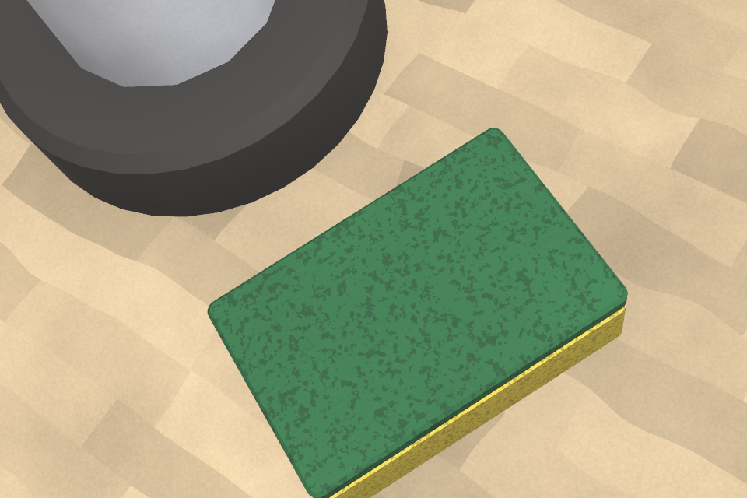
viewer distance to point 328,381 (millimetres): 237
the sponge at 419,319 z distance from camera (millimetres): 239
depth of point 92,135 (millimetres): 269
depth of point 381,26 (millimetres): 294
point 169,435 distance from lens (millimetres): 270
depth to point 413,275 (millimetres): 244
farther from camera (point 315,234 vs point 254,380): point 315,234
